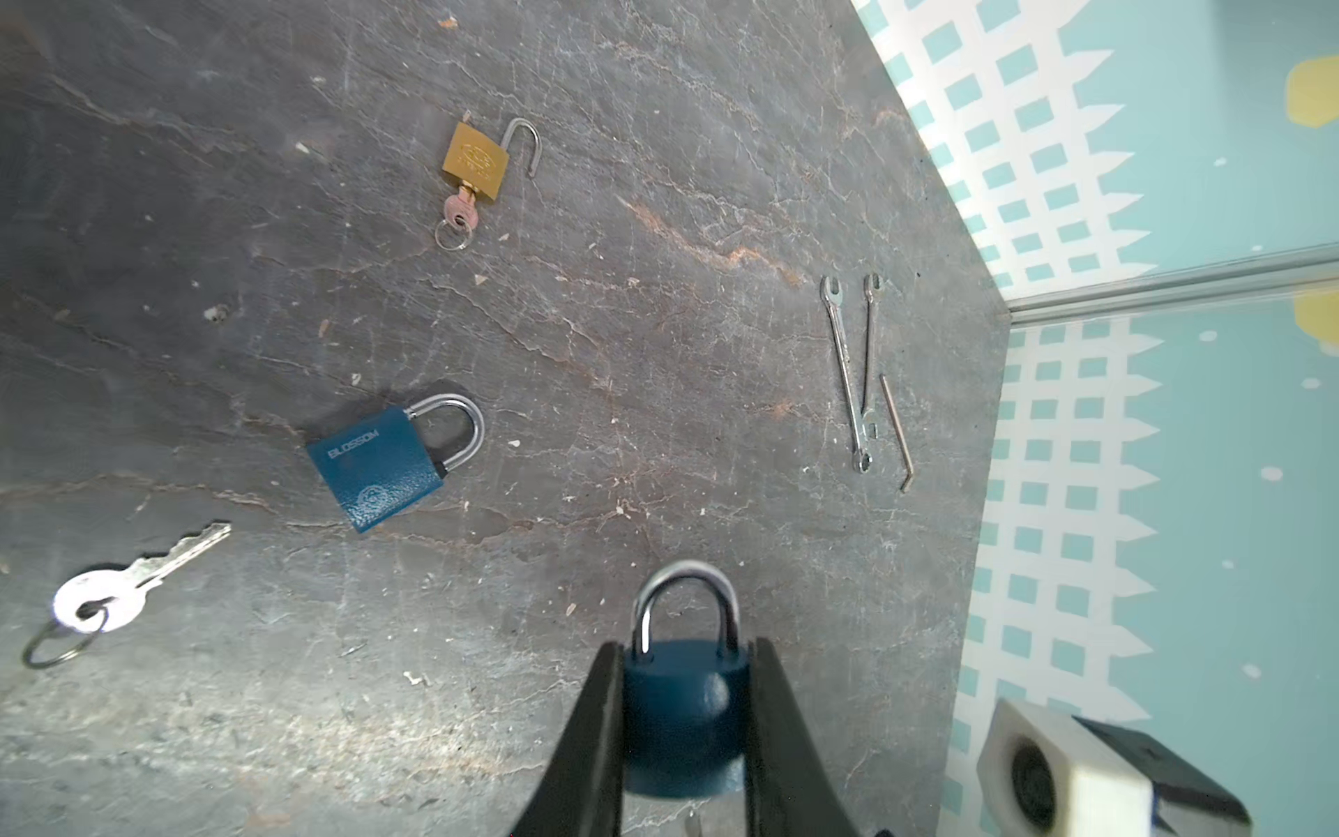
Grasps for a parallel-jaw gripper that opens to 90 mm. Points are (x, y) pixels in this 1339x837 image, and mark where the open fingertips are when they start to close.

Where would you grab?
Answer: [[416, 148], [515, 207]]

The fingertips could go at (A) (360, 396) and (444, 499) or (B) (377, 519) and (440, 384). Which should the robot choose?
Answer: A

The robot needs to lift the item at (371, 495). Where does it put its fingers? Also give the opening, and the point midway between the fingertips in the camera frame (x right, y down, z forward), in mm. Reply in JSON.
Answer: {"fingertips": [[372, 384], [444, 509]], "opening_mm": 58, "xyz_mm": [-116, 18, 202]}

